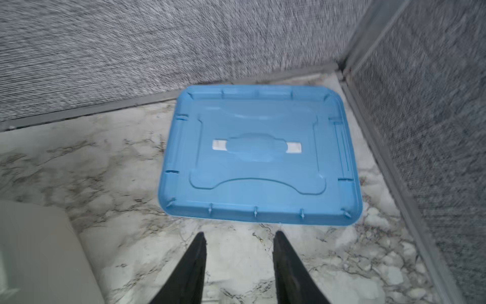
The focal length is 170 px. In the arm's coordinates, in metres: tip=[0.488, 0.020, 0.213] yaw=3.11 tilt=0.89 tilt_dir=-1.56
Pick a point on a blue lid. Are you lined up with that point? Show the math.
Blue lid: pixel (260, 157)
Going straight down, the gripper lands at: (241, 232)
Offset right in the image ≈ 0.038 m
Offset up in the image ≈ 0.117 m
Image right, in the arm's axes = (cos(yaw), sin(yaw)) = (cos(3.11), sin(3.11)) = (-1.000, 0.032)
Image up, in the arm's axes = (-sin(yaw), cos(yaw)) = (-0.032, -1.000)
Move = offset right × image right + offset up × image up = 0.038 × (-1.000, 0.032) + 0.117 × (-0.032, -1.000) = (-0.042, -0.116) m
Goal = tip + move = (0.488, 0.020) + (-0.042, -0.116) = (0.446, -0.096) m
Length of the move = √((-0.042)² + (-0.116)²) = 0.123 m
Lined up (within 0.02 m)? 0.123 ≥ 0.02, so no
